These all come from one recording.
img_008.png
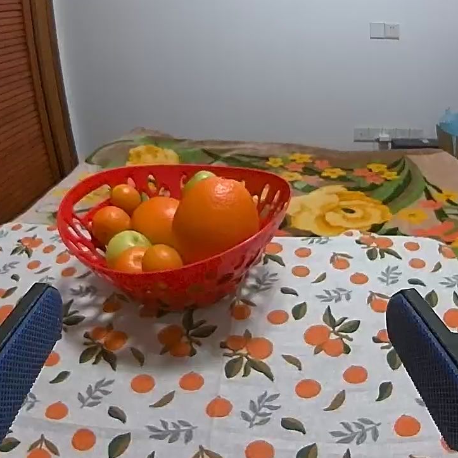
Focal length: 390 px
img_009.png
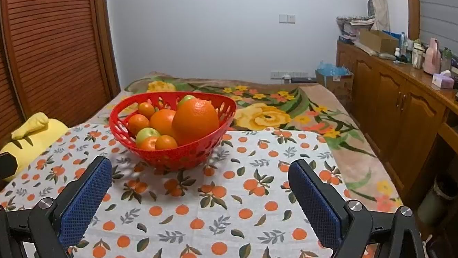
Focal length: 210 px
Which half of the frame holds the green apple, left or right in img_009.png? left
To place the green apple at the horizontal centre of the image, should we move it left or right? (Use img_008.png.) right
